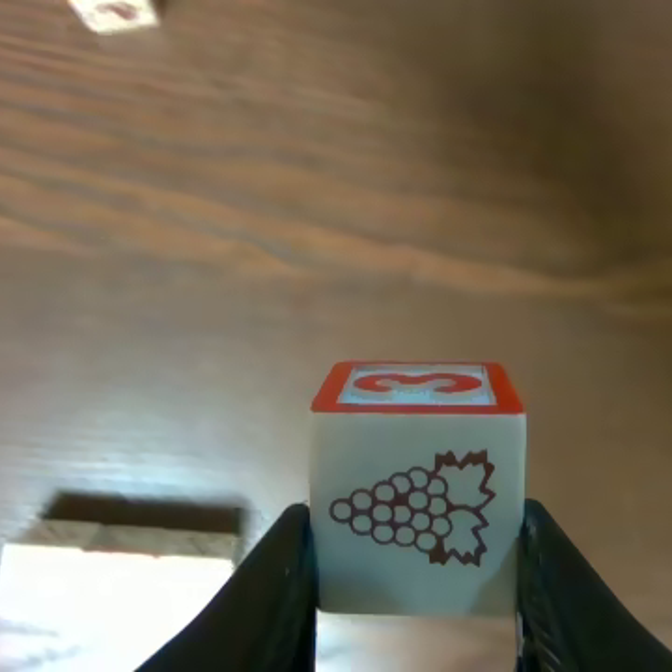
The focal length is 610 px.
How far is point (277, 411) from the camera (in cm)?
28.9
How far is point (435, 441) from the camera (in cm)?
8.4
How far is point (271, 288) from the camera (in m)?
0.286
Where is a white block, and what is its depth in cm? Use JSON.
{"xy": [420, 422], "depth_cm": 8.4}
